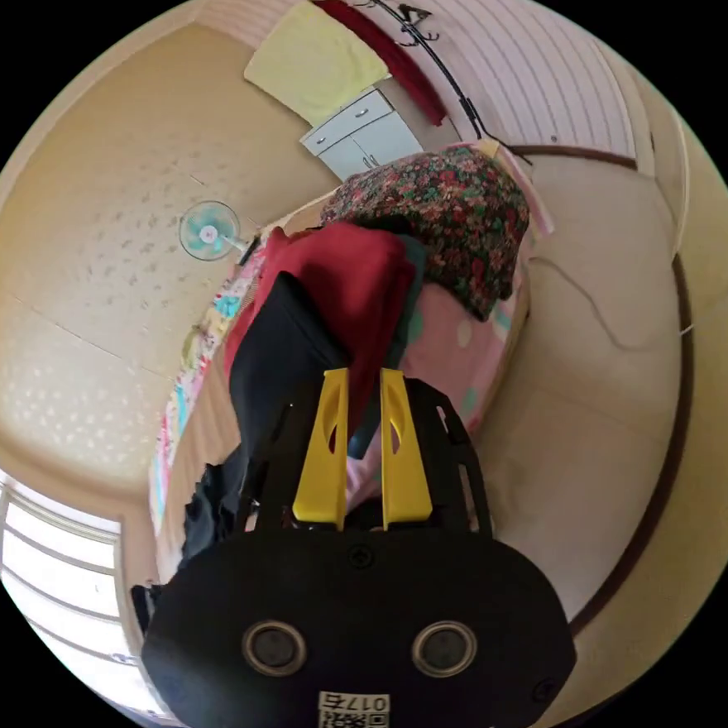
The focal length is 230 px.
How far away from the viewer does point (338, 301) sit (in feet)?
0.714

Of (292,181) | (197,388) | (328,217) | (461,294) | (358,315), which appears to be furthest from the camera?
(292,181)

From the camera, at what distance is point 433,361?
1.174ft

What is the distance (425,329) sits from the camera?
13.35 inches

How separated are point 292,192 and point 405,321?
2.082 metres

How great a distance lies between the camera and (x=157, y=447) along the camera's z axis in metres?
1.448

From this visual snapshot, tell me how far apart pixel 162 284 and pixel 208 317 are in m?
0.475

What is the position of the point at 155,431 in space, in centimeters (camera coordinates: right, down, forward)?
(-188.9, 57.8, 153.1)

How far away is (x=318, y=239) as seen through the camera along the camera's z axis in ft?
0.741

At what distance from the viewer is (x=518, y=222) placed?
345mm

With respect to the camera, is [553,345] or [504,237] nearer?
[504,237]

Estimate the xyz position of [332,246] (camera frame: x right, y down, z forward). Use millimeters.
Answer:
(-32, -118, 218)

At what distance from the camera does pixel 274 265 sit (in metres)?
0.266

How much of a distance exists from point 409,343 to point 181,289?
74.17 inches

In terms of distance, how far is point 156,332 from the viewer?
53.60 inches

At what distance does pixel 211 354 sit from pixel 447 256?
3.962 ft

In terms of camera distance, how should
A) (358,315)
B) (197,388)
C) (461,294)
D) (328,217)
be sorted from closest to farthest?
(358,315) < (461,294) < (328,217) < (197,388)

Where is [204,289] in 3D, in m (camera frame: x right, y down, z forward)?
(-1.236, -0.595, 1.517)

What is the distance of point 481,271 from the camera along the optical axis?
0.337 meters

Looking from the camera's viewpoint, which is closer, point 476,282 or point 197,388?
point 476,282

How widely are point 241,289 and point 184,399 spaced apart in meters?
0.787

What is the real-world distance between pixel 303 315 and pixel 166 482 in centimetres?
161.0

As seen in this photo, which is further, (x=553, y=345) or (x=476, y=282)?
(x=553, y=345)
